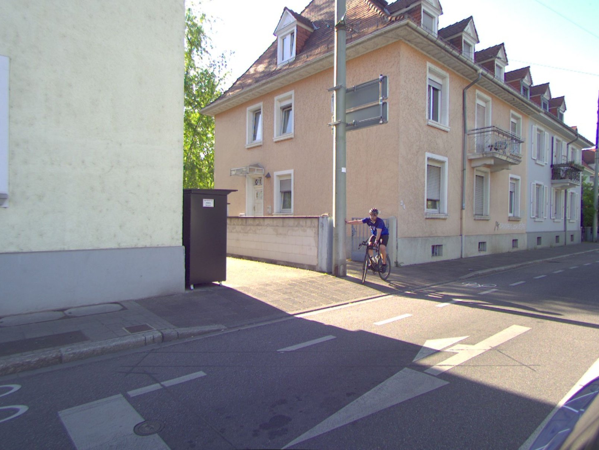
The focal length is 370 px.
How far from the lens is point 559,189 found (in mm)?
26005

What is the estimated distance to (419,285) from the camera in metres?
9.33

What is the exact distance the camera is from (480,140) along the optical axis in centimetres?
1701

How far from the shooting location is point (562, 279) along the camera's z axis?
10.6 m

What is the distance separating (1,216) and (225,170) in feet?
49.3

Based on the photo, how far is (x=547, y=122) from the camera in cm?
2327

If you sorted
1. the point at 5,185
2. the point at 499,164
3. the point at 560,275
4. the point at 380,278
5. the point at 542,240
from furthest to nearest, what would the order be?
the point at 542,240 > the point at 499,164 > the point at 560,275 > the point at 380,278 > the point at 5,185

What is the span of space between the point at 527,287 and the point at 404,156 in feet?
17.1

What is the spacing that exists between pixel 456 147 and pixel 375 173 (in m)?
4.28

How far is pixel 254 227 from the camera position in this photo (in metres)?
12.3

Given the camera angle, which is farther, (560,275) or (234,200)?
(234,200)

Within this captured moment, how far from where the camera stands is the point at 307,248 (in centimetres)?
1052

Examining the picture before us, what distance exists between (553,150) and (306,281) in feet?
75.1

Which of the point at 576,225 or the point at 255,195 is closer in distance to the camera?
the point at 255,195

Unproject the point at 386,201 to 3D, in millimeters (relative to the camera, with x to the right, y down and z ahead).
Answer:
(2911, -749, 12718)

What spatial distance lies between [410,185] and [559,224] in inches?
717

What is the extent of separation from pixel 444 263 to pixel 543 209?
1453 centimetres

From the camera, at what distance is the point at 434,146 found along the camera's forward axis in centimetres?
1391

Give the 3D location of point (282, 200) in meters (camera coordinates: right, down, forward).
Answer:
(-0.82, -1.07, 16.95)

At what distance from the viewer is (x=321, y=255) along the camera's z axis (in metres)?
10.1

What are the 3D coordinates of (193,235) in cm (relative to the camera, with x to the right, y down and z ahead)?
(-213, 20, 729)

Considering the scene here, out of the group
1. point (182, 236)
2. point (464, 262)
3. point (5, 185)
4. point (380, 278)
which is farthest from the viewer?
point (464, 262)

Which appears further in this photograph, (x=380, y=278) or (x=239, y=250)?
(x=239, y=250)
